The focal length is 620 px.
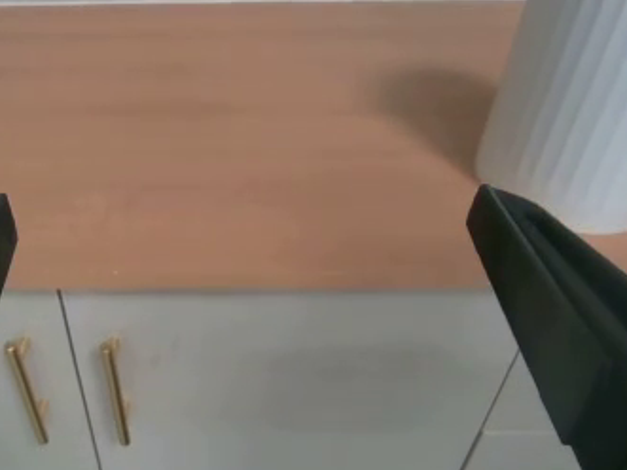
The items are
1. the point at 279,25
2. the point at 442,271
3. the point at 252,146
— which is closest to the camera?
the point at 442,271

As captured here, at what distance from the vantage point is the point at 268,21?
88.5cm

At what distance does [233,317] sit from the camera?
50.6 cm

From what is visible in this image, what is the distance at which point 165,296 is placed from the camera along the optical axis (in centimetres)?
47.7

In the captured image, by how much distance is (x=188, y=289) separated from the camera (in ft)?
1.556

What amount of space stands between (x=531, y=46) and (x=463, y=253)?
165mm

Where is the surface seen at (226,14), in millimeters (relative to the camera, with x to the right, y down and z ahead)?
(-129, -323, 901)

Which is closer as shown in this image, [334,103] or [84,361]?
[84,361]

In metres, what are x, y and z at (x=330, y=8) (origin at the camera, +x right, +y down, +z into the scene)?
(0.021, -0.335, 0.940)

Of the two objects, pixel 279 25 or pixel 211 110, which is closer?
pixel 211 110

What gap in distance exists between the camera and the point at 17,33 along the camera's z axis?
794 millimetres

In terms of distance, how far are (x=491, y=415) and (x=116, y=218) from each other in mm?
420

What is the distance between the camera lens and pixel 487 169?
581 millimetres

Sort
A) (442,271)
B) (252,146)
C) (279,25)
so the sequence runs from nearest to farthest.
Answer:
(442,271)
(252,146)
(279,25)

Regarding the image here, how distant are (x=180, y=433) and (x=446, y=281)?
0.315 m

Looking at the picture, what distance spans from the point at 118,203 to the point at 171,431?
251 millimetres

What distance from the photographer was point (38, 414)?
0.539 m

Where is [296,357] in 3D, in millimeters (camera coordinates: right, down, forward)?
(-17, 108, 553)

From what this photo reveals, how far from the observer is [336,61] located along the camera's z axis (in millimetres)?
792

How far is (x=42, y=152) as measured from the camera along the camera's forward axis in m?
0.564

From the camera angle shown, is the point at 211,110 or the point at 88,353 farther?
the point at 211,110

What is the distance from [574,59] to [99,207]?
14.89 inches

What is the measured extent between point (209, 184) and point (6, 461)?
387 mm
